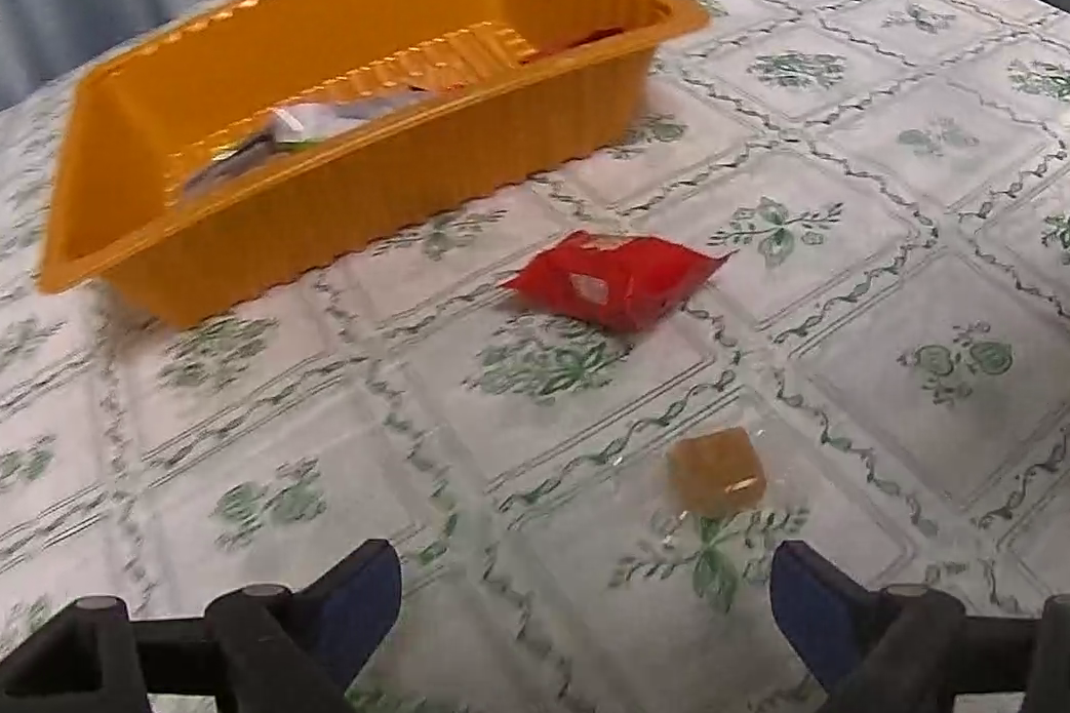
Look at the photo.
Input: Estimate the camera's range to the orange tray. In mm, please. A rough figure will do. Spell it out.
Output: Four hundred seven millimetres.
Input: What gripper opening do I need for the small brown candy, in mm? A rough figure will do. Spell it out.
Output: Twenty-four millimetres.
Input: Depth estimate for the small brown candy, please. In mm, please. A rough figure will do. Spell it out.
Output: One hundred ninety-seven millimetres.
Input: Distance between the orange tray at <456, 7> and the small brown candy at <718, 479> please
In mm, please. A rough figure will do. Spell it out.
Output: Three hundred thirty-six millimetres.
